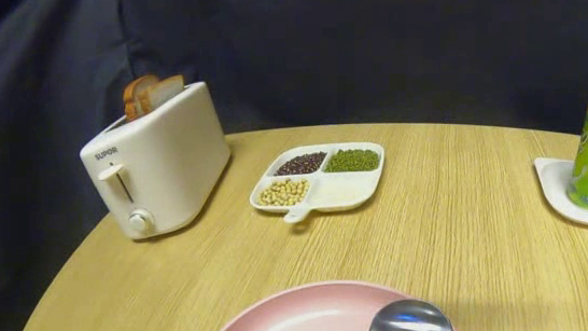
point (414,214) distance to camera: 0.342 m.
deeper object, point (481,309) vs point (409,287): Point (409,287).
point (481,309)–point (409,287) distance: 0.063 m.
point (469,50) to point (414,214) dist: 0.389 m.
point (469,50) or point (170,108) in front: Point (170,108).
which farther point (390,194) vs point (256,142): Point (256,142).
